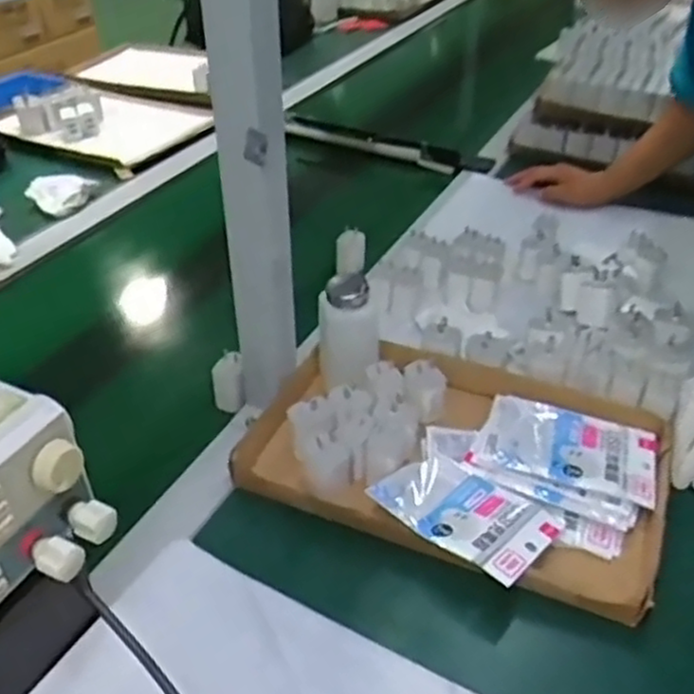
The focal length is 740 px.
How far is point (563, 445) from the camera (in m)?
0.663
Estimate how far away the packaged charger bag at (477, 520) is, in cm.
61.1
